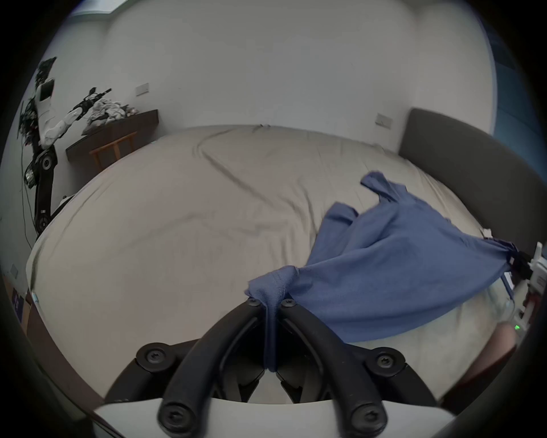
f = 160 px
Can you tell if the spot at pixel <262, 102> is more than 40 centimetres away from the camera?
Yes.
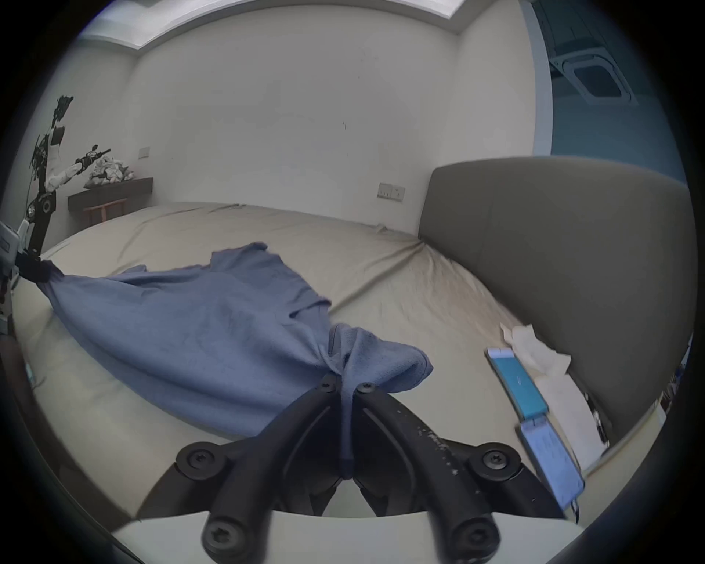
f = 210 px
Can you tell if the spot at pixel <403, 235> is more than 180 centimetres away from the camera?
No.
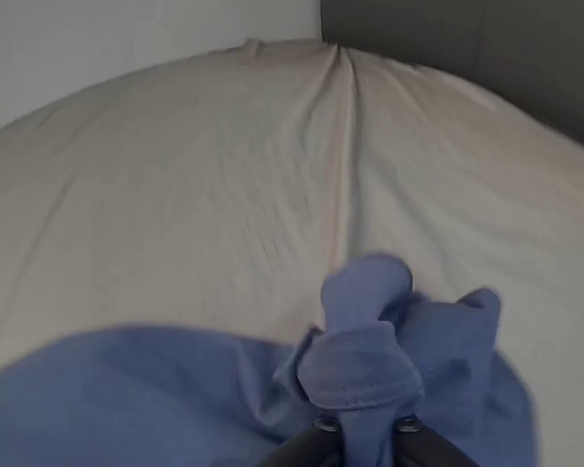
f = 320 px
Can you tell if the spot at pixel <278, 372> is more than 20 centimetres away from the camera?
No.
